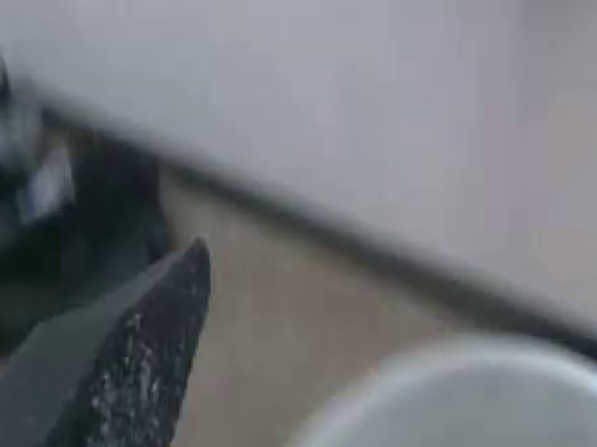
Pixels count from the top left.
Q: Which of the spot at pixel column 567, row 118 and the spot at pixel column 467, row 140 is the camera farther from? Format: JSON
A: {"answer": "spot at pixel column 467, row 140"}
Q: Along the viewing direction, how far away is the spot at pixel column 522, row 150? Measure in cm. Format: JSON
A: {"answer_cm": 58.0}
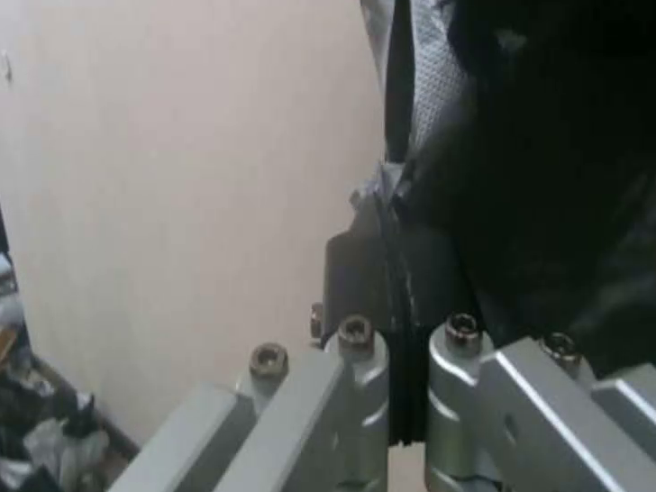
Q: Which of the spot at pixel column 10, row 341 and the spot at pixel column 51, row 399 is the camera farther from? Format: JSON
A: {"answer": "spot at pixel column 10, row 341"}
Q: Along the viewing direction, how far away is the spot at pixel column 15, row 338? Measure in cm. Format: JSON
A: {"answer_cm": 171.8}
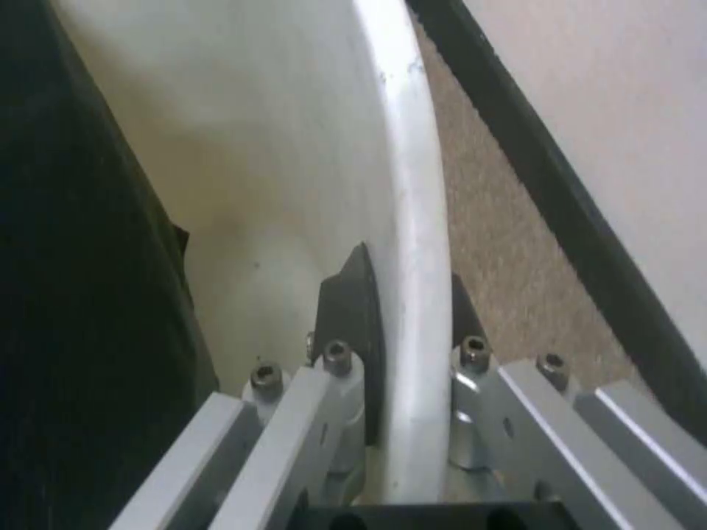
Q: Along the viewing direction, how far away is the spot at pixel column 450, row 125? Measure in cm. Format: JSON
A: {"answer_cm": 39.3}
